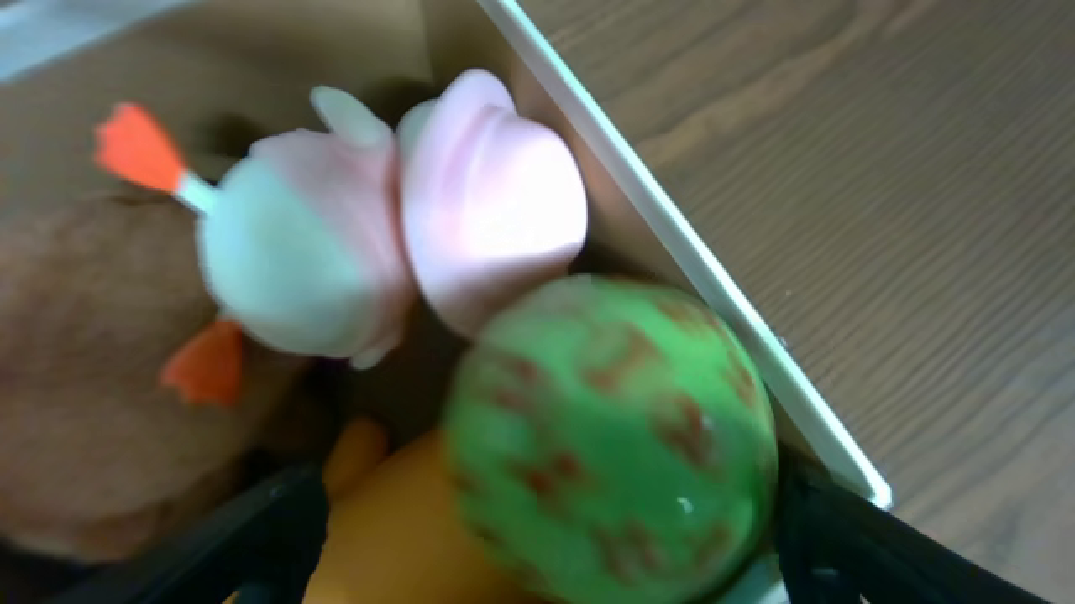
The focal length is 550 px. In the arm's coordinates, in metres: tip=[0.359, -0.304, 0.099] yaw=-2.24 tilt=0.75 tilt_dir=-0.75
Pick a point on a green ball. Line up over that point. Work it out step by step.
Green ball: pixel (613, 435)
Going straight down, the gripper lands at: (536, 495)
Gap right in the picture ≈ 0.012 m
Gap up in the picture ≈ 0.009 m
Picture right, in the arm's axes = (cos(yaw), sin(yaw)) = (cos(-2.24), sin(-2.24)) = (-0.620, -0.784)
Picture up, in the arm's axes = (-sin(yaw), cos(yaw)) = (0.784, -0.620)
Move = gap right × picture right + gap up × picture up = 0.012 × (-0.620, -0.784) + 0.009 × (0.784, -0.620) = (0.000, -0.015) m
Target = tip + move = (0.359, -0.304) + (0.000, -0.015) = (0.359, -0.319) m
Distance to move = √(0.000² + (-0.015)²) = 0.015 m
Lined up before the move (within 0.02 m)? 0.015 < 0.02, so yes
